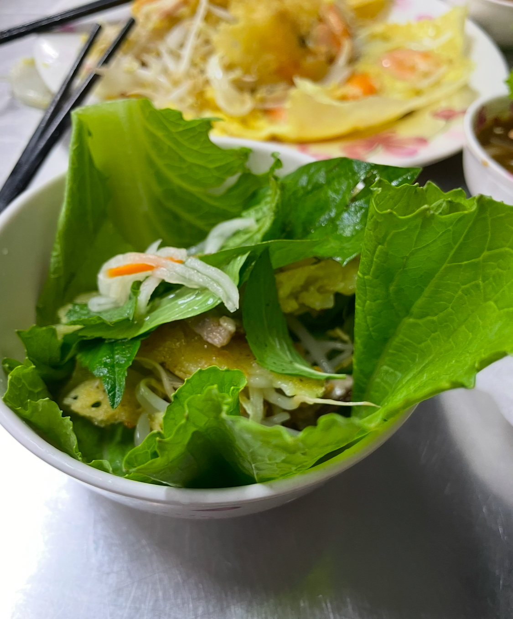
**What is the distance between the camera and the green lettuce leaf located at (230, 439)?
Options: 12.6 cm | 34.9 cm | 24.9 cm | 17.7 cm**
17.7 cm

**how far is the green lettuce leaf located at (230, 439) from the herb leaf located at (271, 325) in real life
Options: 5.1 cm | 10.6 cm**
5.1 cm

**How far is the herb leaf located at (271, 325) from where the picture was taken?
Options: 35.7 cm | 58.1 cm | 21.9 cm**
21.9 cm

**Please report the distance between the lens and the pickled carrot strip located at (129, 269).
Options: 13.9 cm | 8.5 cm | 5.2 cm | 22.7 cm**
22.7 cm

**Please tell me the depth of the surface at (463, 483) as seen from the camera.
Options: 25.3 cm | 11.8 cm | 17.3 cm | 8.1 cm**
25.3 cm

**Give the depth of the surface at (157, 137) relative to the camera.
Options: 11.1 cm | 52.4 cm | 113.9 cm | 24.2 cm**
24.2 cm

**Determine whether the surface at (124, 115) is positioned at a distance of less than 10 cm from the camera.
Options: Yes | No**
No

